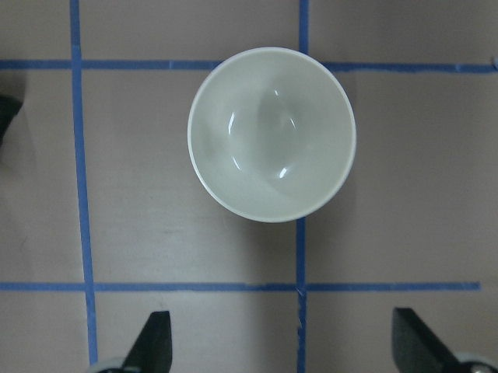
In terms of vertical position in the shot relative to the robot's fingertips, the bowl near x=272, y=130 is further up.
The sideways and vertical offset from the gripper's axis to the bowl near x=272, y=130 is 1.0 centimetres right and 9.4 centimetres up.
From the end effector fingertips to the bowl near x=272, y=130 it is 24.3 centimetres.
